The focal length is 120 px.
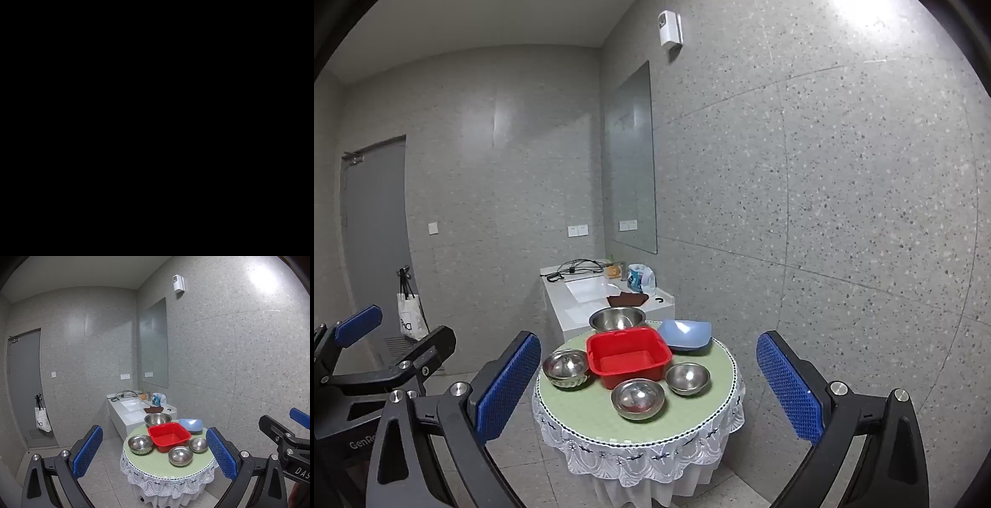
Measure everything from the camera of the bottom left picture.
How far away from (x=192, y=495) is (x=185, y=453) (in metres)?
0.30

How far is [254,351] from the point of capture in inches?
23.43

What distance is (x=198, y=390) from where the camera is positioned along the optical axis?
1.09m

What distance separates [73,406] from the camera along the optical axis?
1.74 meters

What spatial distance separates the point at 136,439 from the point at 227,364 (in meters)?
0.81

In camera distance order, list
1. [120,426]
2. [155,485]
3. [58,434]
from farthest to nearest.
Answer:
[58,434]
[120,426]
[155,485]

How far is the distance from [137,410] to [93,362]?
1119 mm

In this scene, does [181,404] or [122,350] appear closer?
[181,404]

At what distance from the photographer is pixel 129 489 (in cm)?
101.7

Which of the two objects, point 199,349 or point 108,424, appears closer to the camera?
point 199,349

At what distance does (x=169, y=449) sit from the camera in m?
0.61

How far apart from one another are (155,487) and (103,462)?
1.42 metres

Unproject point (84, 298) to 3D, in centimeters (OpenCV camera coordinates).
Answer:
(-123.1, -150.8, 157.3)

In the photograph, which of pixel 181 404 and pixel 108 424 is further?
pixel 108 424

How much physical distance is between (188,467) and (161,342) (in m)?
1.38

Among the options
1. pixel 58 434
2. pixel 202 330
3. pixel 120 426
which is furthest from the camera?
pixel 58 434

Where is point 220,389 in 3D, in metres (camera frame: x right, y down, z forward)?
(0.512, 0.048, 0.876)

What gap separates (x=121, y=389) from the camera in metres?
2.17

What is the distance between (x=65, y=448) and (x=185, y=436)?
2.26 m

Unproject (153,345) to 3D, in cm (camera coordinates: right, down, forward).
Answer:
(-2.6, -51.7, 171.0)

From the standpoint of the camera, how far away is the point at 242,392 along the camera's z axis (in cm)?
70.8

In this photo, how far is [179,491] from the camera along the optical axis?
418 mm

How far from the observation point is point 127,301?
2.00 metres
